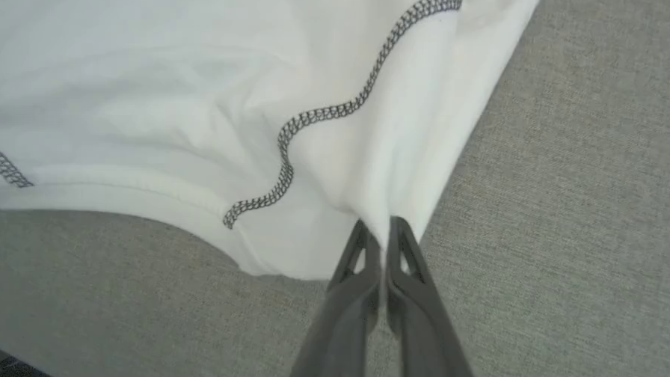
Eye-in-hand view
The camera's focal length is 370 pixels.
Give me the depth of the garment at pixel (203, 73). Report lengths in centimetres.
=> Roughly 17.3 cm from the viewpoint.
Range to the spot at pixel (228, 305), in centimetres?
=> About 16.8 cm.
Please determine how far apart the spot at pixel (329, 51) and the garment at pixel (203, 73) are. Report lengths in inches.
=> My estimate is 2.3 in.
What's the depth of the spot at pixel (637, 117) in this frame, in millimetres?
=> It's 150 mm away.
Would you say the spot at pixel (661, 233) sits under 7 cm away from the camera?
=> No.
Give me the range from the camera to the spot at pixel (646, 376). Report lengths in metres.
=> It's 0.131 m away.
